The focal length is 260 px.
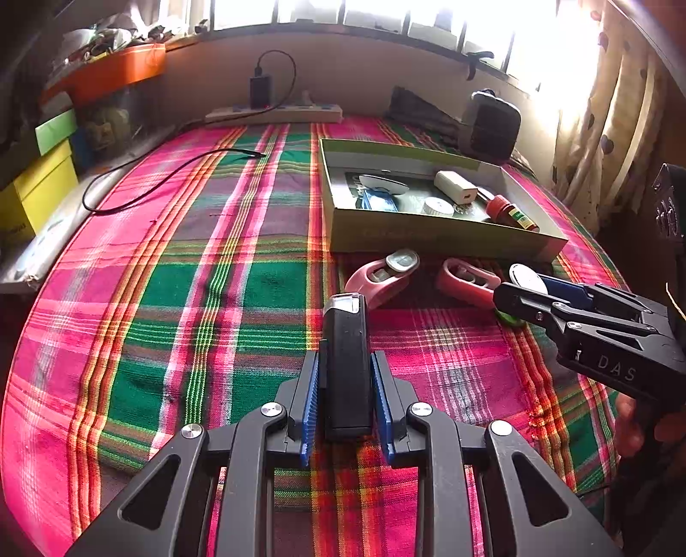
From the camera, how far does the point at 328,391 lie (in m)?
0.099

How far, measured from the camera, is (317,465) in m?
0.097

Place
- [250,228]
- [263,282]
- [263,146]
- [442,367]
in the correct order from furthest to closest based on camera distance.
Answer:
[263,146] → [250,228] → [263,282] → [442,367]

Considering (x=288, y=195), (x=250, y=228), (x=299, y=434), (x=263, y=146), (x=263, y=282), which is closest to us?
(x=299, y=434)

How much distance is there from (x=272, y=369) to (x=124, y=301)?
0.119 metres

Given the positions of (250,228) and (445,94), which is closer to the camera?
(250,228)

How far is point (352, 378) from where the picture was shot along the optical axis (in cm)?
10.2

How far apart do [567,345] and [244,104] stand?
0.633 m

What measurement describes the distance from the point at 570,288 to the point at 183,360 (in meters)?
0.254

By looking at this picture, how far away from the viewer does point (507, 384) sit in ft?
0.425

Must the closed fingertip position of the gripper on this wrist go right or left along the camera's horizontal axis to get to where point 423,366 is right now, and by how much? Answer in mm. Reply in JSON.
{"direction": "right", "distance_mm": 44}

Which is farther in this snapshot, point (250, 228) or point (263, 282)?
point (250, 228)

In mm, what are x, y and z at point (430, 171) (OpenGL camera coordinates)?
(105, 144, -281)

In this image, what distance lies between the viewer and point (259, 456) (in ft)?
0.190

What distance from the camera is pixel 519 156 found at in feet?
1.494

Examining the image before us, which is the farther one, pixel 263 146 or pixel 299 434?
pixel 263 146

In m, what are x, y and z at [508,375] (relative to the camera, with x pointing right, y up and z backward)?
(0.102, -0.052, -0.133)

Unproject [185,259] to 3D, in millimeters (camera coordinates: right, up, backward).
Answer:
(-113, 23, -165)

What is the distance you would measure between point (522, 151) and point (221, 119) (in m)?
0.762

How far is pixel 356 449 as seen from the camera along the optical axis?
0.103 metres

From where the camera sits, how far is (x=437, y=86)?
44.2cm

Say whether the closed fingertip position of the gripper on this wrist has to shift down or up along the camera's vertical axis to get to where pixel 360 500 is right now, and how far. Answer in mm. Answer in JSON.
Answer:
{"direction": "down", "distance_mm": 55}

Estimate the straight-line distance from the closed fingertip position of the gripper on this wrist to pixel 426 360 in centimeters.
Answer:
4.7

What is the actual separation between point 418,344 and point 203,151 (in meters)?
0.359

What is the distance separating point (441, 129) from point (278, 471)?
62.5cm

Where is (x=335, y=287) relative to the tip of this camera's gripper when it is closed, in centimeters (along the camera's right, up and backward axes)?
(-0.4, 3.7, -3.3)

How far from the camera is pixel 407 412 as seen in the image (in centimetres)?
7.7
